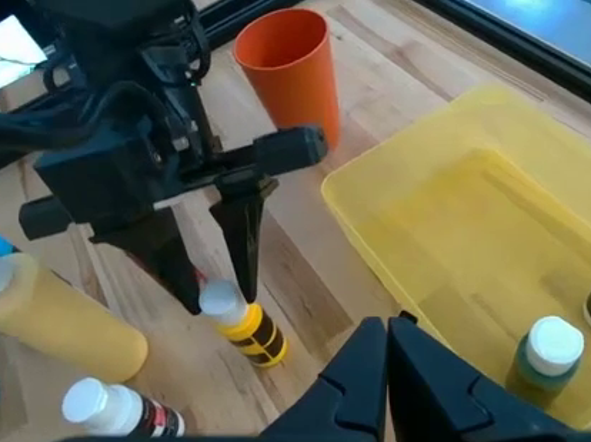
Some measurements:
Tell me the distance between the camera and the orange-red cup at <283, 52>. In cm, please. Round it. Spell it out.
Forty-four centimetres.
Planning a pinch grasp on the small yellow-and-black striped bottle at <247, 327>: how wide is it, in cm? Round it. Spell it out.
Three centimetres.
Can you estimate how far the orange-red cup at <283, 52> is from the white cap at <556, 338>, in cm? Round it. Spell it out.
Thirty-five centimetres.
